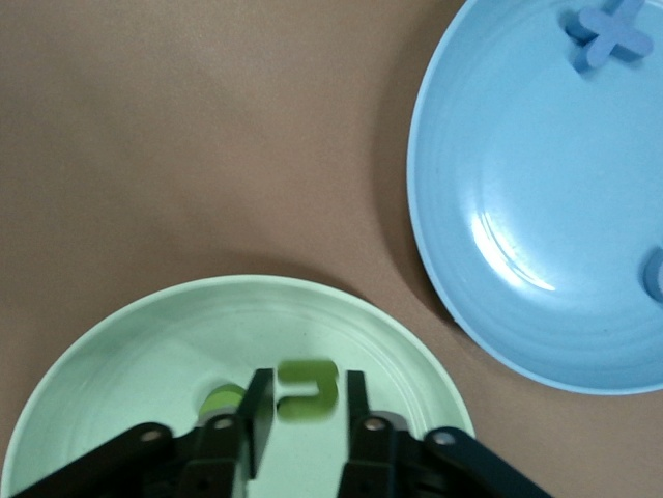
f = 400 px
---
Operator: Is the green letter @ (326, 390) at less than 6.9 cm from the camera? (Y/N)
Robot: N
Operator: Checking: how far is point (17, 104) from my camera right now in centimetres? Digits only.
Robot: 16.6
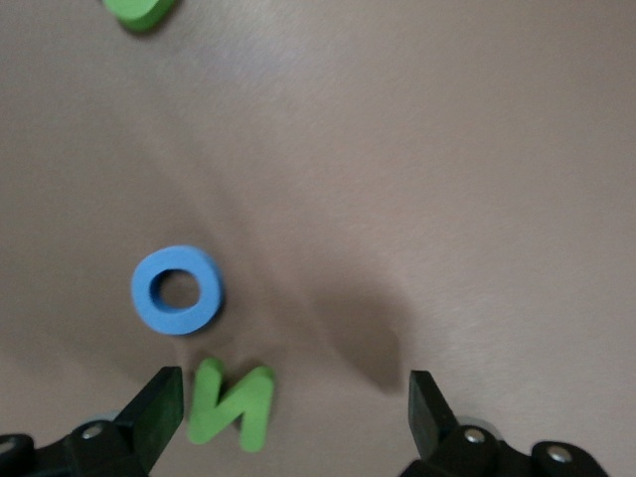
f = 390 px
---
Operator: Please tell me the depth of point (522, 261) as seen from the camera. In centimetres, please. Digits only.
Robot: 15.6
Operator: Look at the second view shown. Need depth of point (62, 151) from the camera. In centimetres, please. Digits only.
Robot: 14.4
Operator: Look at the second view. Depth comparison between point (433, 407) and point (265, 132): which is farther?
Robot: point (265, 132)
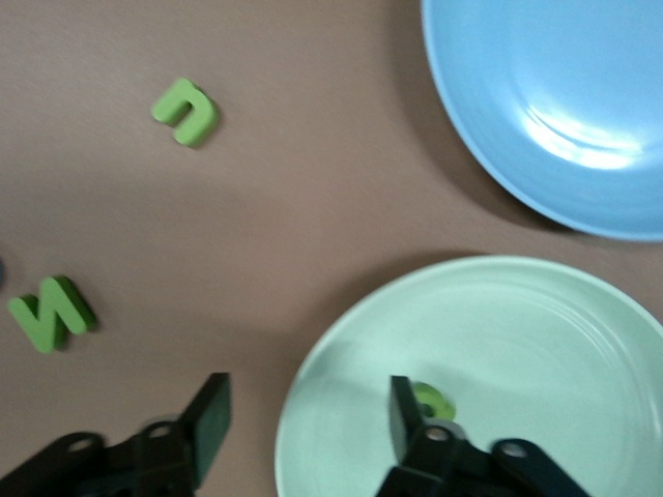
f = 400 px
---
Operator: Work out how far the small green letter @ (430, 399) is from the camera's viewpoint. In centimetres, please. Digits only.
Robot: 19.2
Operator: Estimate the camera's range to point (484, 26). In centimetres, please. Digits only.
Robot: 17.8
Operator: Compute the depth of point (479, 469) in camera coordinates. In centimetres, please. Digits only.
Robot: 10.5
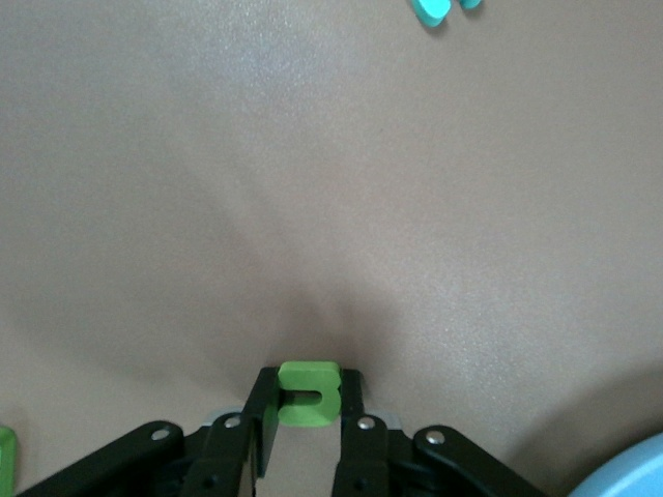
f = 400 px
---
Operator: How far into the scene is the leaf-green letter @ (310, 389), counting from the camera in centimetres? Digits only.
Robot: 14.9
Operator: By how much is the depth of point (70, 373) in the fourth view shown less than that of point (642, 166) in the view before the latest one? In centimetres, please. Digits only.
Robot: 2.5
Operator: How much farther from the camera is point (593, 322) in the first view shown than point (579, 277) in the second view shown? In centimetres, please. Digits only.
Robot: 3.1
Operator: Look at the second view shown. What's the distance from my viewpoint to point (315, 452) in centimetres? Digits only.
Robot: 16.1
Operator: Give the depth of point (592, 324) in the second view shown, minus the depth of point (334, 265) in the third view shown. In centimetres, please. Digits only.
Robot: -4.0
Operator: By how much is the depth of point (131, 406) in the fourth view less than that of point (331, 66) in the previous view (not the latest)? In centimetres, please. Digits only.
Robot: 2.9
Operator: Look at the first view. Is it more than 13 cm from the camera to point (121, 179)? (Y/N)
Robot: Y
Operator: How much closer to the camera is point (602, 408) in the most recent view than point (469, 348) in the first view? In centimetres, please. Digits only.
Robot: 3.7
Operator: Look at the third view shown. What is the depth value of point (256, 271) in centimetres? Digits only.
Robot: 20.1
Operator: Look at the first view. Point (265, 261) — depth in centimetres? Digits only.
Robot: 18.4
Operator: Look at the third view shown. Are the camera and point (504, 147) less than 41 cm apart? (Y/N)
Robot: Y
